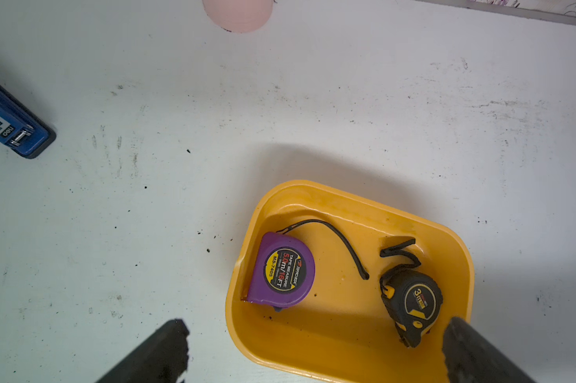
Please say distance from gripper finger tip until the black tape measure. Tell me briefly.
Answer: The gap between the jaw tips and the black tape measure is about 24.4 cm.
